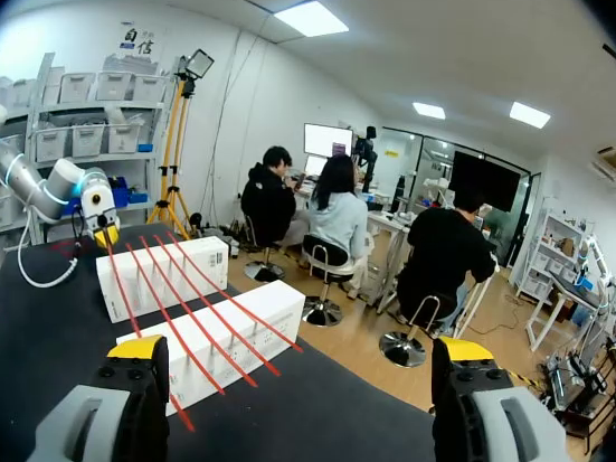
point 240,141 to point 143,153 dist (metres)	1.49
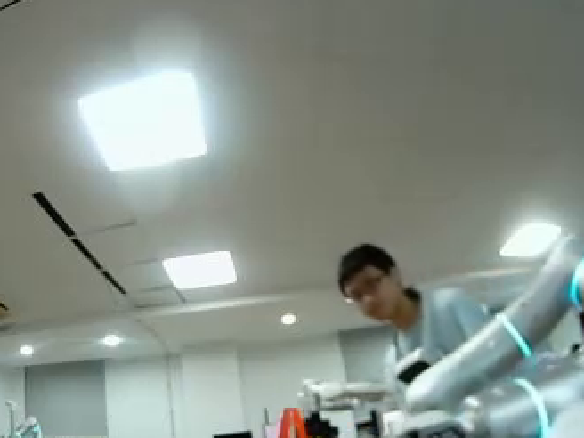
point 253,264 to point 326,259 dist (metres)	0.71
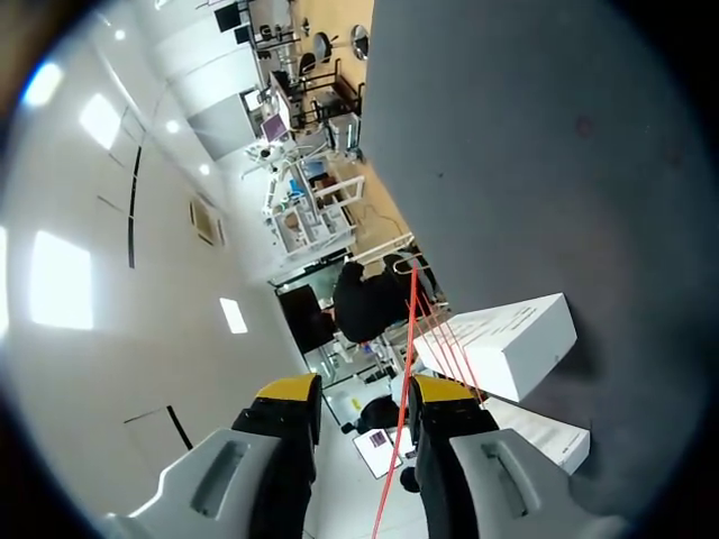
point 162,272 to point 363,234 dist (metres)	3.41
